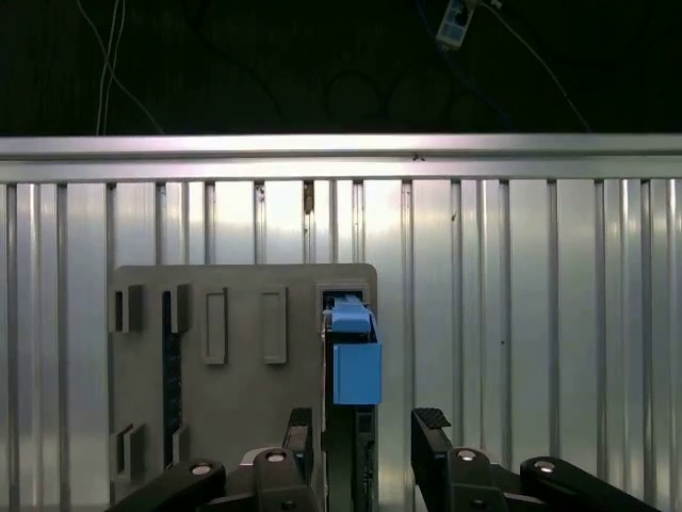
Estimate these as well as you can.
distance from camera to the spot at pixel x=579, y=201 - 13.6 in
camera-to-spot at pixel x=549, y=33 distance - 46.3 in
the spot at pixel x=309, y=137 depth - 13.5 in
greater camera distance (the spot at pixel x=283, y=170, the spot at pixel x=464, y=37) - The spot at pixel x=464, y=37
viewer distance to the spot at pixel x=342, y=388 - 7.2 in
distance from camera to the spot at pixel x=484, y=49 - 46.1 in
